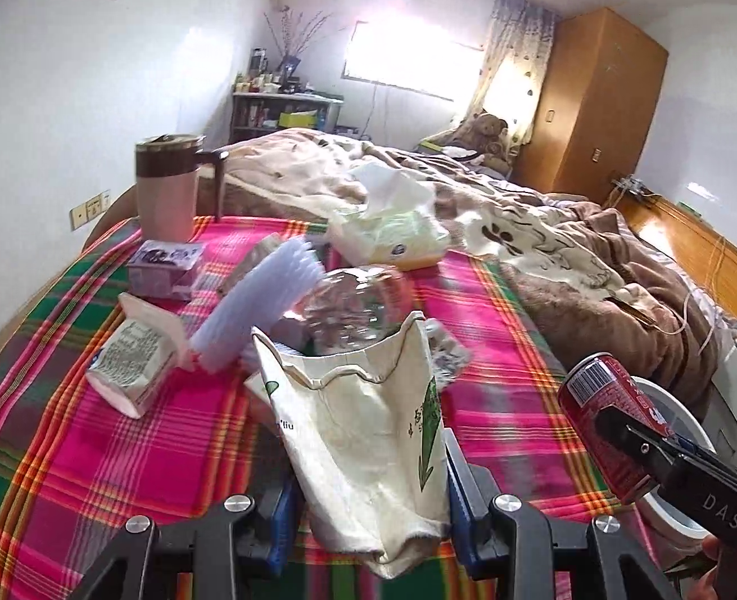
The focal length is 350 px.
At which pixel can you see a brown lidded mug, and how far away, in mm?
(168, 189), 339 mm

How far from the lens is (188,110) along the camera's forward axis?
1.543 m

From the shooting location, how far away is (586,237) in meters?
1.085

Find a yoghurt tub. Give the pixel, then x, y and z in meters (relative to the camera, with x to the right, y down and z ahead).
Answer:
(131,358), at (-0.148, 0.031, 0.177)

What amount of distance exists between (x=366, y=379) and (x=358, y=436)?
23mm

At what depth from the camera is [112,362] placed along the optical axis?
171 millimetres

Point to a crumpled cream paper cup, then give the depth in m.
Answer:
[367,431], 0.110 m

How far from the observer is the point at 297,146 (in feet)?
3.793

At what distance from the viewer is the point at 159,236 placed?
1.207 ft

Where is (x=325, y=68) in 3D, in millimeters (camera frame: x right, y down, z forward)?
(-331, -1811, 2238)

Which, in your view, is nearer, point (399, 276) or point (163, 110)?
point (399, 276)

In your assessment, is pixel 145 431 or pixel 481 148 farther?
pixel 481 148

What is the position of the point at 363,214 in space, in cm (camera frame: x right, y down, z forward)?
(-0.6, -9.9, 39.3)

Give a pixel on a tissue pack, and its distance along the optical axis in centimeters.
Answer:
(390, 229), 39.9 centimeters

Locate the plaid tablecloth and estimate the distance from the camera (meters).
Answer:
(98, 460), 0.151 meters

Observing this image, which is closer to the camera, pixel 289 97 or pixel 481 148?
pixel 289 97

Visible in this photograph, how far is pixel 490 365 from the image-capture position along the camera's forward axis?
30.8cm

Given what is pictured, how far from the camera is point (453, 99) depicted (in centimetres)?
233.2

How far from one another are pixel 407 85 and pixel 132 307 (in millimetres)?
2730

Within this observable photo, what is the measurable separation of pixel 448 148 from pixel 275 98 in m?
1.283

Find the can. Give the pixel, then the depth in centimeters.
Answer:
(592,400), 16.2 centimeters

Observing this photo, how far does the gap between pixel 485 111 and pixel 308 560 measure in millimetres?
2792

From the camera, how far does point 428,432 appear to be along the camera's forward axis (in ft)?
0.325
